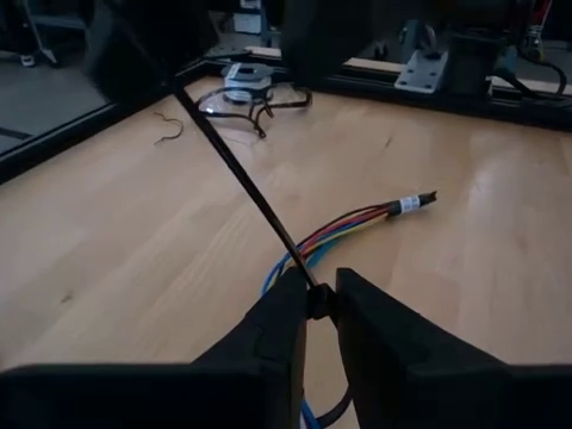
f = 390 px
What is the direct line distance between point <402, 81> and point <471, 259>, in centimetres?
Roughly 31.6 cm in a straight line.
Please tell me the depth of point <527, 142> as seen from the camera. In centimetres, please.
Point <527, 142> sits about 42.1 cm away.
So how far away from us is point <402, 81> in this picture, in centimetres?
It's roughly 50.9 cm from the lens.
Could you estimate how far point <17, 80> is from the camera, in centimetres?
Point <17, 80> sits about 304.6 cm away.
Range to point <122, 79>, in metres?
0.090 m from the camera.
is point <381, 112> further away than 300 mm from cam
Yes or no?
yes
